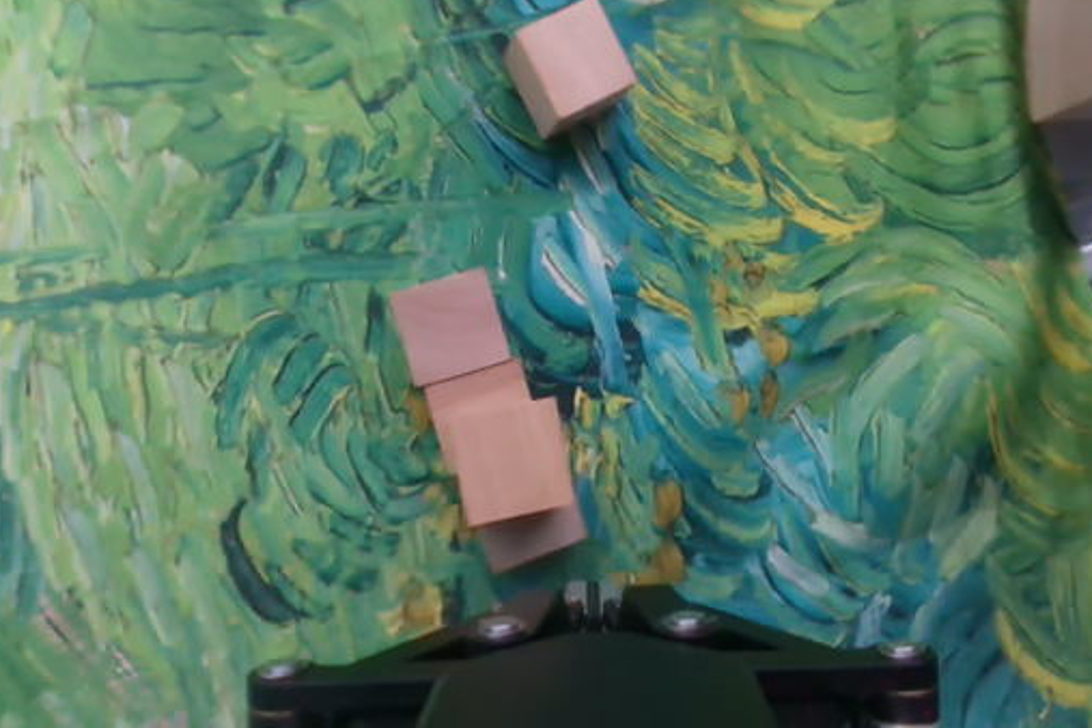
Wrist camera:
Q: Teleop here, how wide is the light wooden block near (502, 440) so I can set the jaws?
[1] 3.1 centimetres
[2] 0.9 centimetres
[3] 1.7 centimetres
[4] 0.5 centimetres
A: 1
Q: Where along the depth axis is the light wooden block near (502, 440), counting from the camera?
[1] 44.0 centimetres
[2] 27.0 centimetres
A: 2
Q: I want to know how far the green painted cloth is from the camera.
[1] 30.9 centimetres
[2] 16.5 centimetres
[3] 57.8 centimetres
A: 1
